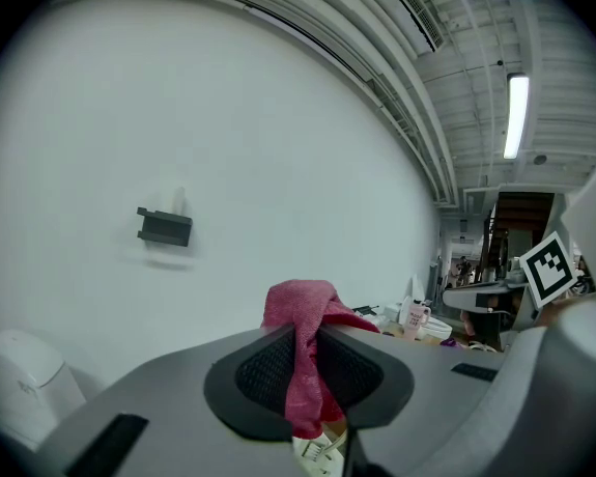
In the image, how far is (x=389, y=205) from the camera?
1.28 metres

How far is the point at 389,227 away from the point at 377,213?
245 mm

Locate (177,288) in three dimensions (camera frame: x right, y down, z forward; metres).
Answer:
(-0.424, 0.170, 0.461)

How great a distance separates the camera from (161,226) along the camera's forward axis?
0.41m

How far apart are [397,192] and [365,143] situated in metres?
0.65

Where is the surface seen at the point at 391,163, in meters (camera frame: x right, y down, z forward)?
(0.912, -0.761, 1.336)

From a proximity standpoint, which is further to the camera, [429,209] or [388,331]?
[429,209]

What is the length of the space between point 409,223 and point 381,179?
2.687ft

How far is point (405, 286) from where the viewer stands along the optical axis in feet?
5.37

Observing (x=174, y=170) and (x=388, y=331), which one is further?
(x=388, y=331)

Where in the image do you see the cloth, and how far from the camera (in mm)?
[299, 305], 107 mm

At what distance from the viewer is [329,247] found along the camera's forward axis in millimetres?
856

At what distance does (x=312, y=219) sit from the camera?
30.98 inches

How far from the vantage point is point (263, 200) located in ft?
2.11

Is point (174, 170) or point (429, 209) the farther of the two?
point (429, 209)

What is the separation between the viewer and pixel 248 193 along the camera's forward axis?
604 millimetres

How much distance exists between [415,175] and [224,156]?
93.13 inches

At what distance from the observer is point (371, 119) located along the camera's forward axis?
1161mm
